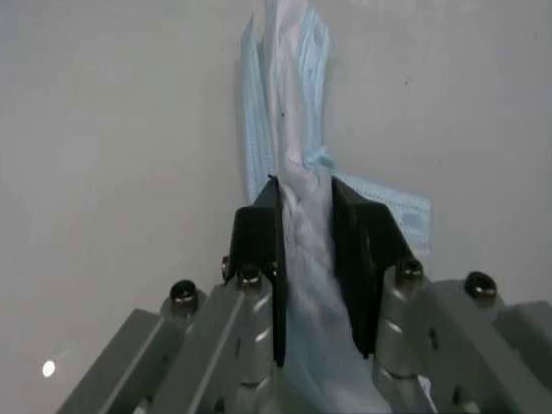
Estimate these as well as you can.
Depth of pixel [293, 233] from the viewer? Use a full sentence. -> The estimated depth of pixel [293, 233] from the camera is 13.1 cm.
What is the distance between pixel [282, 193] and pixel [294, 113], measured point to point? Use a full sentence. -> A straight line from pixel [282, 193] to pixel [294, 113] would be 2.8 cm long.
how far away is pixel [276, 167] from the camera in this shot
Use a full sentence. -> Pixel [276, 167] sits 14.0 cm from the camera.
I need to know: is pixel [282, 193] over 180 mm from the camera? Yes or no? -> No
